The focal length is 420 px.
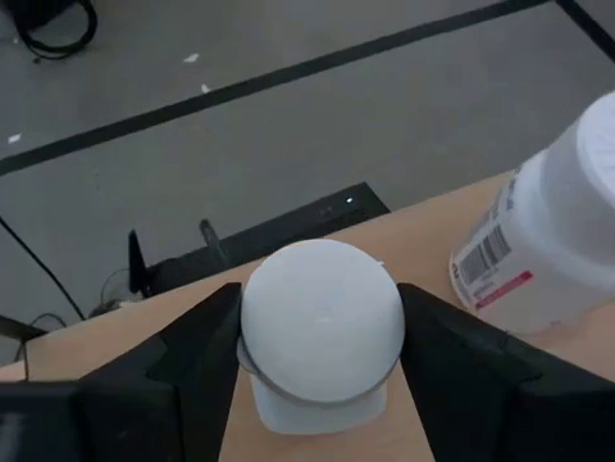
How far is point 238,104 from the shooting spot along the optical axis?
145.2cm

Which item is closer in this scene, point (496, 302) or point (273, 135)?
point (496, 302)

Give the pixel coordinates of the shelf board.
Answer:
(437, 413)

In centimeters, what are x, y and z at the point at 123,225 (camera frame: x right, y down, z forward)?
(-57.6, -1.8, 126.7)

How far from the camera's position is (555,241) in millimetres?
122

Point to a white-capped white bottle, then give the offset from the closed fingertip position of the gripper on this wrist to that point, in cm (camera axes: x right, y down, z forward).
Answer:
(320, 326), offset (-0.1, 0.2, -1.2)

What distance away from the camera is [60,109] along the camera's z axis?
1456mm

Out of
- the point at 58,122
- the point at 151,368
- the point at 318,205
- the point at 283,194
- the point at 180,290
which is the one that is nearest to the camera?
the point at 151,368

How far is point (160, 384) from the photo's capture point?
57 mm

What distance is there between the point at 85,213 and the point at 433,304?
1.405 m

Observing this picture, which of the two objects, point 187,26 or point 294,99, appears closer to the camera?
point 294,99

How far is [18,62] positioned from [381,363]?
198.2 centimetres

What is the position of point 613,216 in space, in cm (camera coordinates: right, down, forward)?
(7.3, -0.4, 10.3)

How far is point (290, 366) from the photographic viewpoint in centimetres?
9.4

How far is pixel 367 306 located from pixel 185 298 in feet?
0.353

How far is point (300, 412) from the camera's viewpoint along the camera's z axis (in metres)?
0.105

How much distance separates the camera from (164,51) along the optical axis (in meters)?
1.562

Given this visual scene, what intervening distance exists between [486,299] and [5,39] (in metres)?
2.102

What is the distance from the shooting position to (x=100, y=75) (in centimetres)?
151.8
